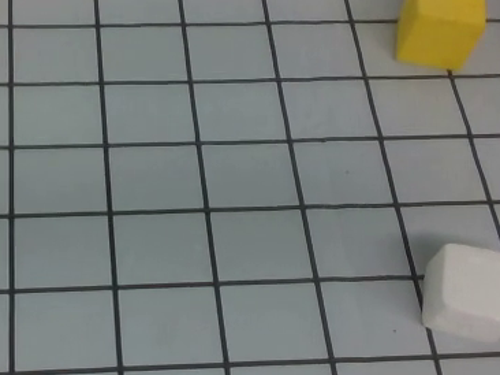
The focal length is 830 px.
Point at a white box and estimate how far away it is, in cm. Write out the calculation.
Pixel: (471, 303)
Edges: (463, 336), (479, 248)
Apparent span = sqrt((479 - 463)**2 + (336 - 248)**2) = 89 px
Physical span ~ 4.2 cm
Distance = focal length * physical span / apparent span = 830 * 4.2 / 89 = 39.2 cm
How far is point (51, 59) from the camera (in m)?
0.473
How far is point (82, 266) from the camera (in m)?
0.410
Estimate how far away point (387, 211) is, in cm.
43.9
